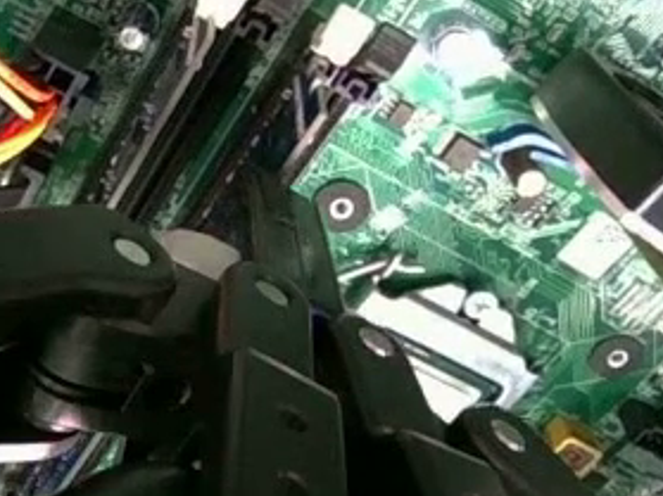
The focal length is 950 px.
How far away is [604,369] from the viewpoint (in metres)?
0.224

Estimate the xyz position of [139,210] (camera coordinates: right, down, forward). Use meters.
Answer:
(-0.038, -0.008, 0.186)

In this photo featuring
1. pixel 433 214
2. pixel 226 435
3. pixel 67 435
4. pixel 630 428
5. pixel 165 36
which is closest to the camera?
pixel 226 435

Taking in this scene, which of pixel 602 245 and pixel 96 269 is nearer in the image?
pixel 96 269

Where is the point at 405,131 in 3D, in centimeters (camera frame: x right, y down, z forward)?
(1.4, -2.3, 19.0)

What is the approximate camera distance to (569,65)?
15.7 cm

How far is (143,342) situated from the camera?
0.364 feet

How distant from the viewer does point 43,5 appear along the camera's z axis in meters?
0.170

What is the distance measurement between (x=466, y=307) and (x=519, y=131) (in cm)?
4.5

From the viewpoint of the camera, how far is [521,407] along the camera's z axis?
0.748ft

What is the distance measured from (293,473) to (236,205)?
0.081 metres

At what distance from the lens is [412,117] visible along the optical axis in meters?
0.187

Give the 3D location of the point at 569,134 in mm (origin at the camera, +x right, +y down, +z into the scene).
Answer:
(34, -16, 144)

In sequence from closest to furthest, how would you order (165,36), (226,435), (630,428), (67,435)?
(226,435)
(67,435)
(165,36)
(630,428)

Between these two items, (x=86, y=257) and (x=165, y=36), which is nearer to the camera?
(x=86, y=257)

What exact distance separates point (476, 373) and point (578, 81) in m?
0.085

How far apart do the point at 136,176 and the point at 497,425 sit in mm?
81

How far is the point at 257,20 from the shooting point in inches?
6.27

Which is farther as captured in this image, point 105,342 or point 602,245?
point 602,245

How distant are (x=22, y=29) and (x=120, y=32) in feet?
0.075

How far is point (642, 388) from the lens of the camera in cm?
22.9

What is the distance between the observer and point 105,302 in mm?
107

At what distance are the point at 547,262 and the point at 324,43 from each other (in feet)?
0.253
